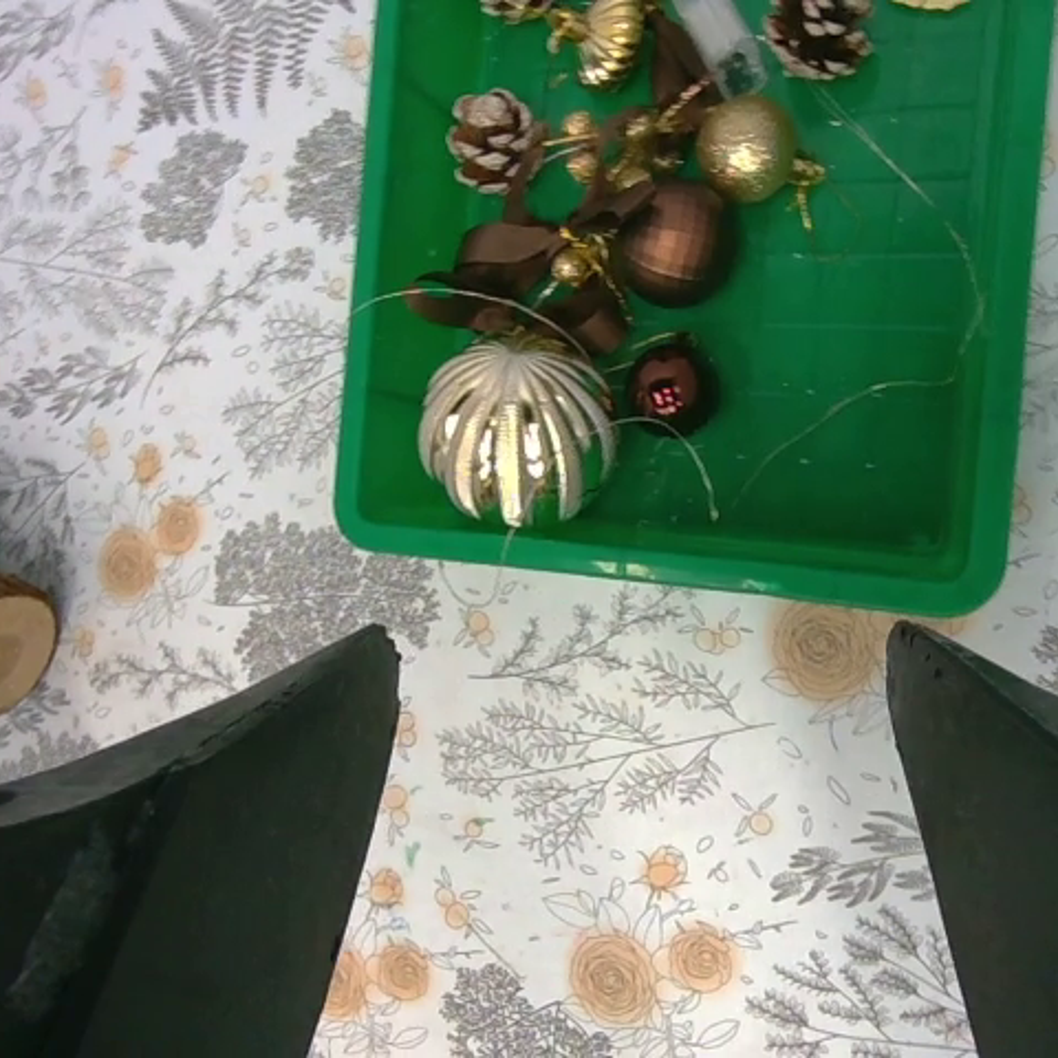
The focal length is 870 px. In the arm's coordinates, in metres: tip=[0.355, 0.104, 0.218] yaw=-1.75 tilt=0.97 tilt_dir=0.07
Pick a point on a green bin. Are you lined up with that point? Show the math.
Green bin: pixel (684, 563)
Spot straight below the gripper: (822, 613)
Gap right in the image ~ -0.036 m
Gap up in the image ~ 0.019 m
Image right, in the arm's axes = (cos(yaw), sin(yaw)) = (cos(-1.75), sin(-1.75)) = (-0.178, -0.984)
Image up, in the arm's axes = (-sin(yaw), cos(yaw)) = (0.984, -0.178)
Move = gap right * image right + gap up * image up = -0.036 * (-0.178, -0.984) + 0.019 * (0.984, -0.178) = (0.025, 0.032) m
New position = tip + move = (0.355, 0.104) + (0.025, 0.032) = (0.380, 0.136) m
Length of the move = sqrt(0.025**2 + 0.032**2) = 0.041 m
Lined up (within 0.02 m)? 0.041 >= 0.02, so no
